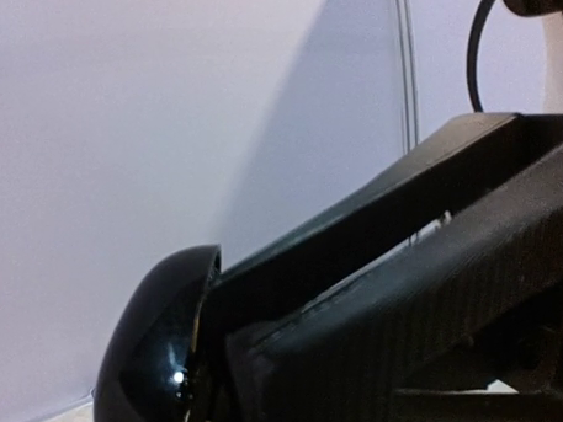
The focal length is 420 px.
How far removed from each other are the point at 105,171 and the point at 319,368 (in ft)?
1.888

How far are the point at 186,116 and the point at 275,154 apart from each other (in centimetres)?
18.4

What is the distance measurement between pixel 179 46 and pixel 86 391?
1.832ft

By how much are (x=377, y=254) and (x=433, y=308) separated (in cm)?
3.1

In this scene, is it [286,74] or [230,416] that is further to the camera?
[286,74]

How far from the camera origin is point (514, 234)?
40mm

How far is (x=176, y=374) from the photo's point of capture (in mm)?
59

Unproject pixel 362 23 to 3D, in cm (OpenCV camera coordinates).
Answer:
(17.7, -40.2, 83.2)

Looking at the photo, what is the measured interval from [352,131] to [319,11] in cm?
25.5

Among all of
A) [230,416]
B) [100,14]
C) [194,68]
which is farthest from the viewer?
[194,68]

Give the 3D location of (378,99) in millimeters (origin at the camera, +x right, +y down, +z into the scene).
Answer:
(217, -249, 896)

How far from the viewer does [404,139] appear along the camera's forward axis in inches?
38.57

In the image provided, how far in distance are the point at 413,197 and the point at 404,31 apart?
977 millimetres

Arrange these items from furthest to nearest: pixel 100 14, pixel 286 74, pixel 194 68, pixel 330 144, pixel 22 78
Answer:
1. pixel 330 144
2. pixel 286 74
3. pixel 194 68
4. pixel 100 14
5. pixel 22 78

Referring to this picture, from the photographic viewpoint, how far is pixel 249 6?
65.4 centimetres

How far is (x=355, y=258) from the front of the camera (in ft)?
0.226

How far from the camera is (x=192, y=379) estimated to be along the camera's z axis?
6.0 centimetres

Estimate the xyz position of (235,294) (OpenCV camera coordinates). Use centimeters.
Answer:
(-0.7, 1.3, 6.3)

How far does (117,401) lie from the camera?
0.194ft

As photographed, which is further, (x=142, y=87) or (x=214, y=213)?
(x=214, y=213)

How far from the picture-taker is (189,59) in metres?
0.606

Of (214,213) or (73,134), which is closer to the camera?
(73,134)

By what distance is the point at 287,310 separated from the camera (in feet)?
0.217
